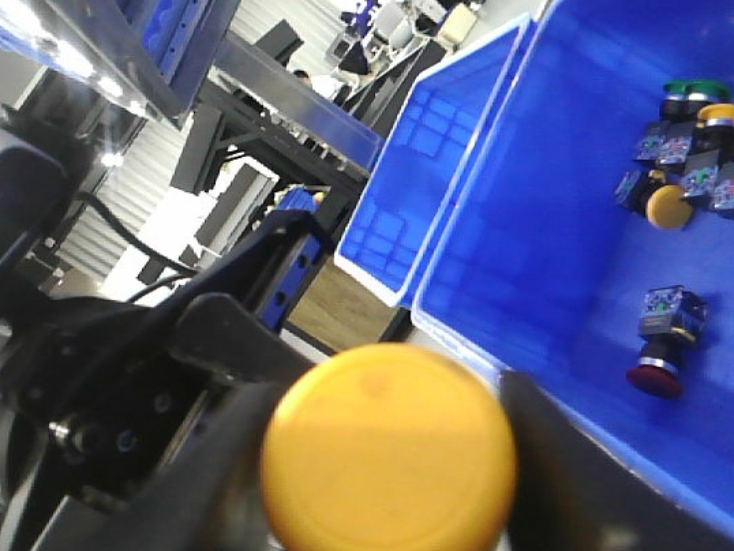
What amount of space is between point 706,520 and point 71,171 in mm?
251

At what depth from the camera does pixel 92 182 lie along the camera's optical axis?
304 millimetres

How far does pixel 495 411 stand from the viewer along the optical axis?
102 mm

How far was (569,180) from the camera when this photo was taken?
61.6 centimetres

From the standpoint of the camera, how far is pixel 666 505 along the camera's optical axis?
0.075 metres

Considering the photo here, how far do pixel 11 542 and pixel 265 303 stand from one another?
0.283 feet

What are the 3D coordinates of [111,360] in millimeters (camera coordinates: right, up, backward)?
(-68, -23, -181)

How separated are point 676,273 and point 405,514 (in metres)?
0.520

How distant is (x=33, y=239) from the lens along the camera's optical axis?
0.686 feet

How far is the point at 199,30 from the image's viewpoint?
0.997m

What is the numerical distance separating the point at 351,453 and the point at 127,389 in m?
0.105

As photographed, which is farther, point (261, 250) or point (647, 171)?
point (647, 171)

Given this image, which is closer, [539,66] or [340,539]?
[340,539]

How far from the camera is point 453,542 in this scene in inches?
3.51

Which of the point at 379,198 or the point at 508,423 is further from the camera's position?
the point at 379,198

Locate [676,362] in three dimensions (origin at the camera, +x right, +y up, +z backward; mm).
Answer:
(223, -62, -491)

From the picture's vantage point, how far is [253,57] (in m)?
1.016

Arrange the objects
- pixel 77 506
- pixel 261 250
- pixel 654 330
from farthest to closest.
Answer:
pixel 654 330
pixel 261 250
pixel 77 506

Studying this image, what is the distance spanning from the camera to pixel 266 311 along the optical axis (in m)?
0.203

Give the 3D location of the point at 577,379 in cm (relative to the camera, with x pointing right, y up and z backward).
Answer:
(18.8, -9.2, -60.4)

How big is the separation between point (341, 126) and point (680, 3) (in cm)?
61.2

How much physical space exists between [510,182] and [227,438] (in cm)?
54.5

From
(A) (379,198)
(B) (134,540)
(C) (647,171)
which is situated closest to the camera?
(B) (134,540)
